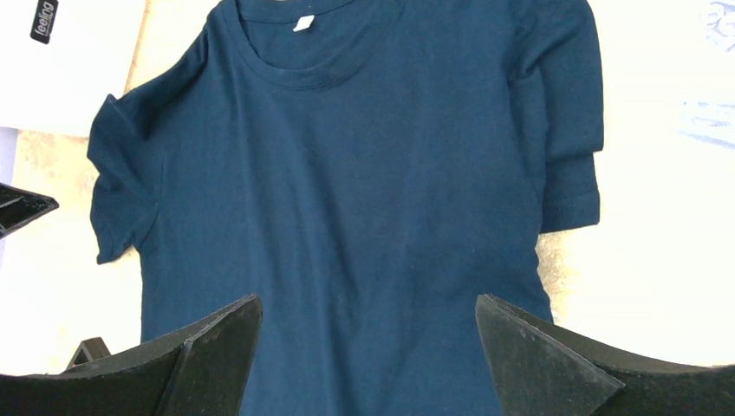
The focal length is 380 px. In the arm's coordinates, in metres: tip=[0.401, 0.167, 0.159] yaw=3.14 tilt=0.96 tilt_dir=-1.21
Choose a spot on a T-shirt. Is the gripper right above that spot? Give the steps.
T-shirt: at (345, 164)
Spot straight below the gripper: (457, 286)
Error right in the picture ~ -0.090 m
Error up in the picture ~ 0.101 m
Picture right, in the arm's axes = (cos(yaw), sin(yaw)) = (cos(3.14), sin(3.14)) = (-1.000, 0.002)
Picture up, in the arm's axes = (-sin(yaw), cos(yaw)) = (-0.002, -1.000)
Move = error right * picture right + error up * picture up = -0.090 * (-1.000, 0.002) + 0.101 * (-0.002, -1.000) = (0.090, -0.101) m
Goal = tip + move = (0.401, 0.167) + (0.090, -0.101) = (0.491, 0.066) m
Length of the move = sqrt(0.090**2 + (-0.101)**2) = 0.135 m
Lined up (within 0.02 m)? 0.135 >= 0.02, so no
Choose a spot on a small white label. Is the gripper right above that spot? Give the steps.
Small white label: at (304, 22)
Spot straight below the gripper: (457, 286)
Error right in the picture ~ -0.128 m
Error up in the picture ~ 0.240 m
Picture right, in the arm's axes = (cos(yaw), sin(yaw)) = (cos(3.14), sin(3.14)) = (-1.000, 0.002)
Picture up, in the arm's axes = (-sin(yaw), cos(yaw)) = (-0.002, -1.000)
Move = error right * picture right + error up * picture up = -0.128 * (-1.000, 0.002) + 0.240 * (-0.002, -1.000) = (0.128, -0.240) m
Goal = tip + move = (0.401, 0.167) + (0.128, -0.240) = (0.529, -0.073) m
Length of the move = sqrt(0.128**2 + (-0.240)**2) = 0.272 m
Lined up (within 0.02 m)? 0.272 >= 0.02, so no
